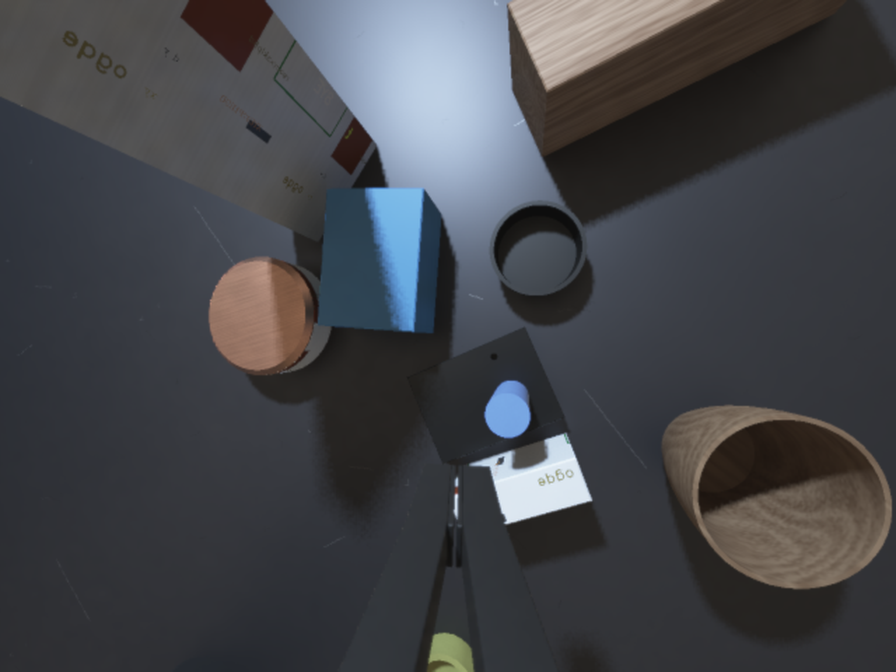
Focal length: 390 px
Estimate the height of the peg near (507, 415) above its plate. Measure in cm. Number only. 6.0
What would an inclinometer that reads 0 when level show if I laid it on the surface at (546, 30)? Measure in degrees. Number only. 0
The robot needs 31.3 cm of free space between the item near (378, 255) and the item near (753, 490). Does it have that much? Nope
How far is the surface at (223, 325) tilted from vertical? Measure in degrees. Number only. 90
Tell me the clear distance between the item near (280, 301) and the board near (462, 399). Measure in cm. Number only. 7.1
